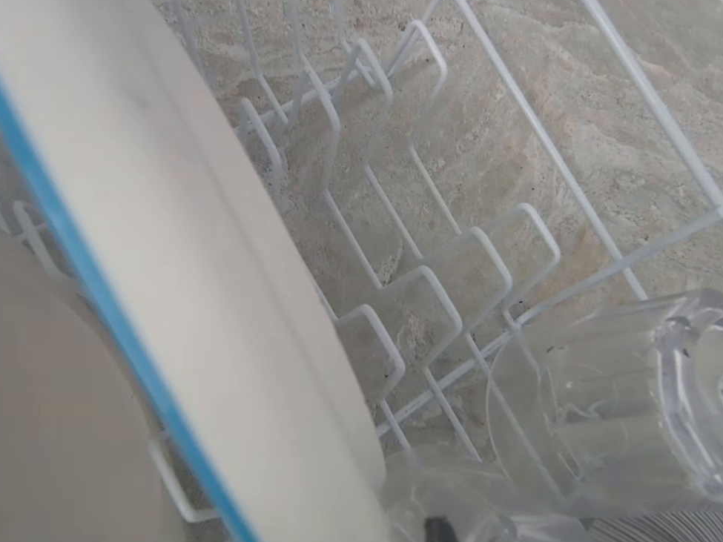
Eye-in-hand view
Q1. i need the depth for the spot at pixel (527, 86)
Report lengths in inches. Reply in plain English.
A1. The spot at pixel (527, 86) has a depth from the camera of 12.0 in.

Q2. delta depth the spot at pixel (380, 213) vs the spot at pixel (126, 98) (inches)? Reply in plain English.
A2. The difference in camera distance, the spot at pixel (380, 213) minus the spot at pixel (126, 98), is 8.5 in.

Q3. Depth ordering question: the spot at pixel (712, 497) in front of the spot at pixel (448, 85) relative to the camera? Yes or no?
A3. Yes

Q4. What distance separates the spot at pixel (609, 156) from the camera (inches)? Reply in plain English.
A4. The depth at the spot at pixel (609, 156) is 12.0 in.

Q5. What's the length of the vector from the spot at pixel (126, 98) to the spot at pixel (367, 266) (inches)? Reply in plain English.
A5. Between the spot at pixel (126, 98) and the spot at pixel (367, 266), the distance is 8.2 in.

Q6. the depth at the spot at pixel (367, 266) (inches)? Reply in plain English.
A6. The image puts the spot at pixel (367, 266) at a depth of 10.3 in.

